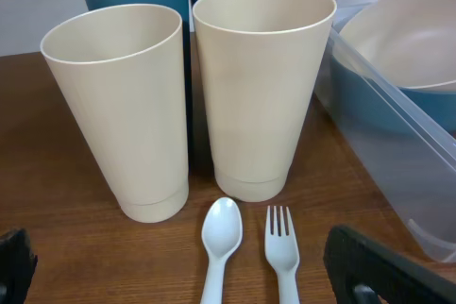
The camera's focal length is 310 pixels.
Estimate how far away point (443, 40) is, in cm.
34.9
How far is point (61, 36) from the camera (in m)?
0.206
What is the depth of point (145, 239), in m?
0.266
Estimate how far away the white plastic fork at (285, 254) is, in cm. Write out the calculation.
Real size ≈ 2.5 cm
Edges: (265, 254), (298, 254)
Apparent size = 298 - 265 = 33 px
Distance = focal length * real size / apparent size = 310 * 2.5 / 33 = 23.5 cm
